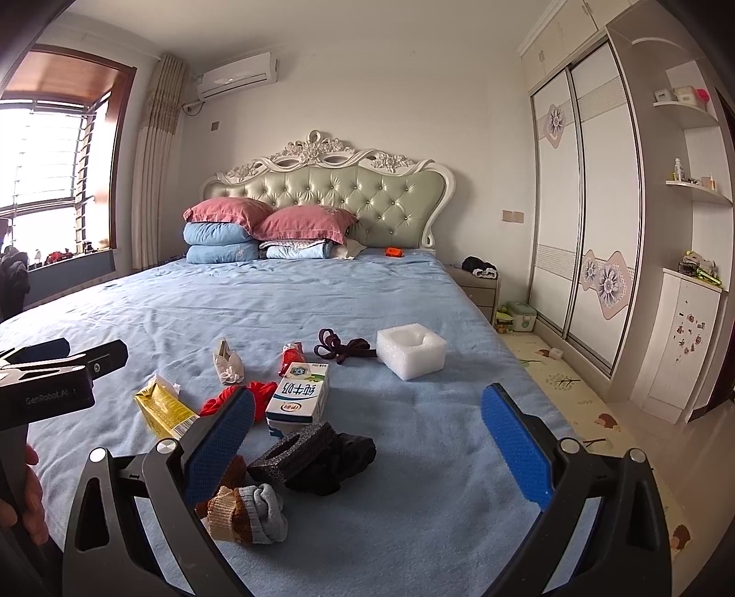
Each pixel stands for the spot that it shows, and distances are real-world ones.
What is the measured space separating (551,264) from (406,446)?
204.7cm

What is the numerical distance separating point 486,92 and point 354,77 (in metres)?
1.119

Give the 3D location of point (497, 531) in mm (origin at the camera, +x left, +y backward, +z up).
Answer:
(-106, -156, -179)

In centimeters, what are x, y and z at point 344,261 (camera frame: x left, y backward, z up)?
(11.9, -155.7, 26.5)

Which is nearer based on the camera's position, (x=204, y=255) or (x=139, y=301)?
(x=139, y=301)

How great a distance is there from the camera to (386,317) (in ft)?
2.247

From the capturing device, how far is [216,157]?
2069mm

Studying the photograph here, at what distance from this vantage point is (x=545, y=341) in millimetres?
1753

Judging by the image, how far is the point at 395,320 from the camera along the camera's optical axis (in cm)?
66.3

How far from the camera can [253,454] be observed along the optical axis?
0.246 metres

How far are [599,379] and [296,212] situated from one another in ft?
6.766

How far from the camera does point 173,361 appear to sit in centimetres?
41.8

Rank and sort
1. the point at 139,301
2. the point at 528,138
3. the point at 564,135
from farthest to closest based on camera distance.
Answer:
the point at 528,138 → the point at 564,135 → the point at 139,301

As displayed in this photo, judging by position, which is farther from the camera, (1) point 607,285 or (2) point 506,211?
(2) point 506,211

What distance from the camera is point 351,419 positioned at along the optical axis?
12.39 inches

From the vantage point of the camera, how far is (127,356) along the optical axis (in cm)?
14.0

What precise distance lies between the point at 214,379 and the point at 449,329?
487 millimetres
